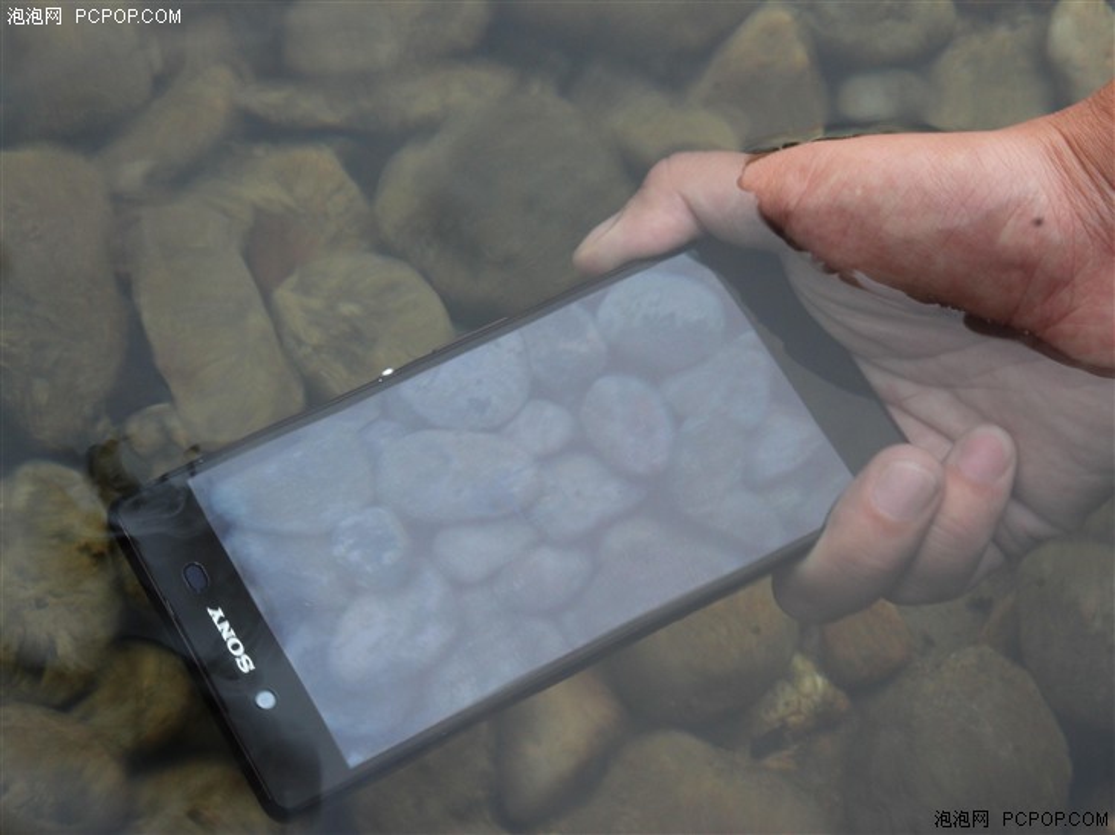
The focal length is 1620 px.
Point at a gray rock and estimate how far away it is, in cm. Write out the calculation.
Pixel: (501, 203)
Edges: (407, 258), (602, 142)
Span in pixels = √((602 - 407)² + (258 - 142)²) = 227 px
Physical span ≈ 5.0 cm
Depth = focal length · physical span / span in pixels = 1620 · 5.0 / 227 = 35.7 cm
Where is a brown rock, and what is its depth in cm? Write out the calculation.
Pixel: (866, 646)
Edges: (825, 664), (908, 626)
Span in pixels = √((908 - 825)² + (664 - 626)²) = 91 px
Physical span ≈ 1.9 cm
Depth = focal length · physical span / span in pixels = 1620 · 1.9 / 91 = 33.8 cm
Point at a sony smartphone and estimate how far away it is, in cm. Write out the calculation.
Pixel: (497, 513)
Edges: (185, 654), (845, 354)
Span in pixels = √((845 - 185)² + (654 - 354)²) = 725 px
Physical span ≈ 14.0 cm
Depth = focal length · physical span / span in pixels = 1620 · 14.0 / 725 = 31.3 cm
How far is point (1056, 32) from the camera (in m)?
0.382
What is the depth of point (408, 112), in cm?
36.5
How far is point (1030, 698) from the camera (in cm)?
34.5
